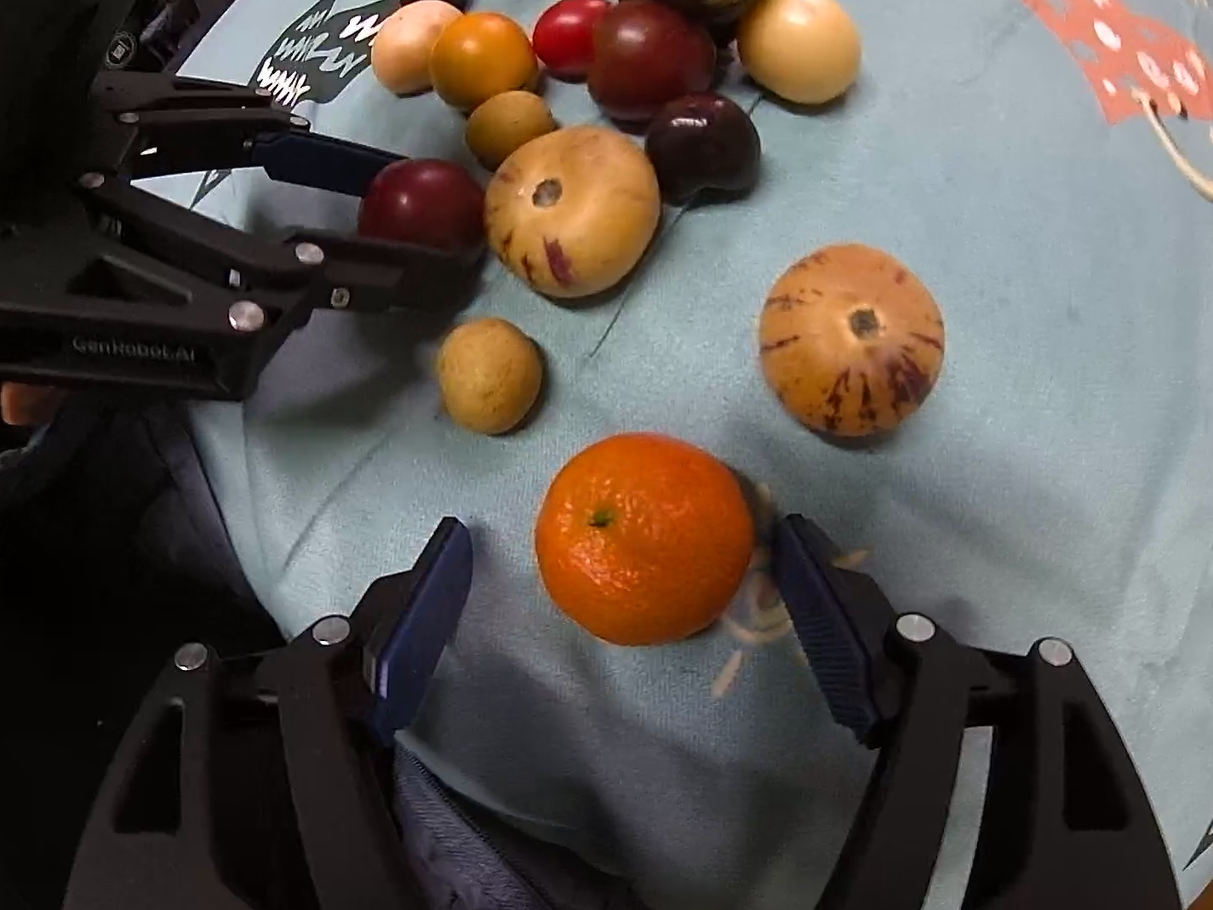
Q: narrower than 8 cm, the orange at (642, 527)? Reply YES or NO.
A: YES.
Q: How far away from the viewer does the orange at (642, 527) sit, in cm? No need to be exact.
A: 9 cm.
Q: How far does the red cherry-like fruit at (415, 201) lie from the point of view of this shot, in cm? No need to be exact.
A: 12 cm.
